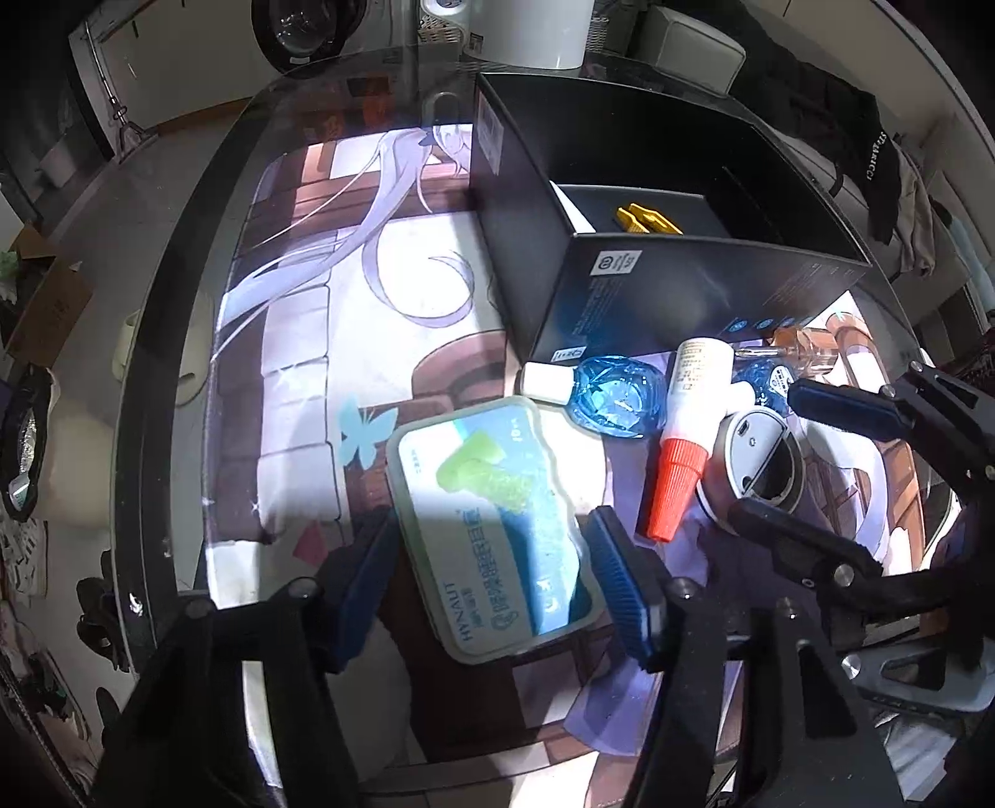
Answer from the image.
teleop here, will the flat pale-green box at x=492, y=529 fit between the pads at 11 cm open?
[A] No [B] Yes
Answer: B
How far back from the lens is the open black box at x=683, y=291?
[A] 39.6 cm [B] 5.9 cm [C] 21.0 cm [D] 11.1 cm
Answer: D
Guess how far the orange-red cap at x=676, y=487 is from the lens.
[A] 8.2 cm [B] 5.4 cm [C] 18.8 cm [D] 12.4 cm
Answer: D
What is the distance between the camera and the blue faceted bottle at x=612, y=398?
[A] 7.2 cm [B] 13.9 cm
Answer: B
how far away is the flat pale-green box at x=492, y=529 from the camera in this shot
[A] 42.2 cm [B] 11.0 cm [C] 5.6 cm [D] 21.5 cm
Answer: B
